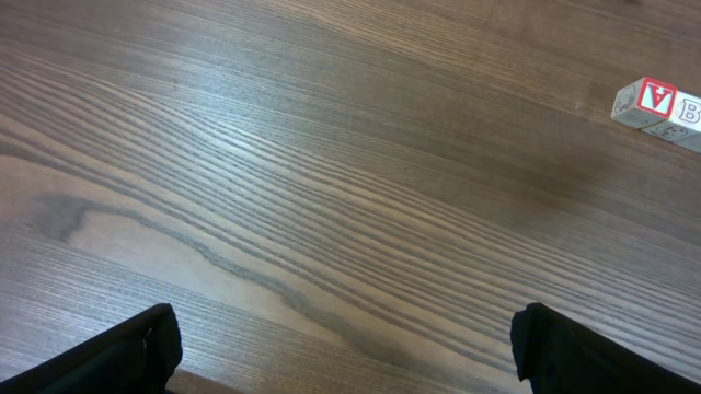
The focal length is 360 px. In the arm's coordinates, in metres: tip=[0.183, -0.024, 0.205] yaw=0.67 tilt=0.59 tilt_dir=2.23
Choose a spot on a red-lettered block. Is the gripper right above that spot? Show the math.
Red-lettered block: at (643, 104)
Where the gripper would land: (347, 269)
Offset right in the image ≈ 0.250 m
Offset up in the image ≈ 0.141 m
Image right, in the arm's axes = (cos(yaw), sin(yaw)) = (cos(0.67), sin(0.67)) = (0.784, 0.621)
Image up, in the arm's axes = (-sin(yaw), cos(yaw)) = (-0.621, 0.784)
Move = offset right × image right + offset up × image up = 0.250 × (0.784, 0.621) + 0.141 × (-0.621, 0.784) = (0.108, 0.266) m
Target = tip + move = (0.183, -0.024) + (0.108, 0.266) = (0.291, 0.242) m
Length of the move = √(0.108² + 0.266²) = 0.287 m
Lined up (within 0.02 m)? 0.287 ≥ 0.02, so no
